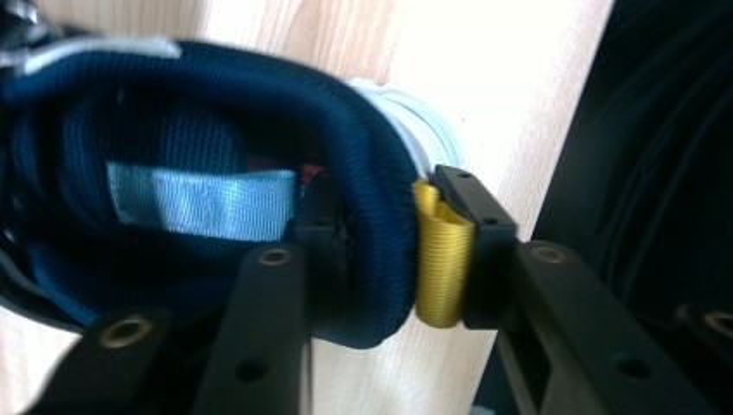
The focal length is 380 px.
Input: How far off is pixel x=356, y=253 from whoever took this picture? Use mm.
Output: Estimated at 89 mm.
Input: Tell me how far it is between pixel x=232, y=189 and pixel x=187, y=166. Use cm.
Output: That's roughly 1.6 cm.
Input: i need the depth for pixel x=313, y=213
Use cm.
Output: 8.7 cm.
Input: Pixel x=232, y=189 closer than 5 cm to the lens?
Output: nope
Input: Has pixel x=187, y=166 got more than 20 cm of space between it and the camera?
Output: nope
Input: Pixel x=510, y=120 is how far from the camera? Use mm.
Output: 164 mm from the camera.
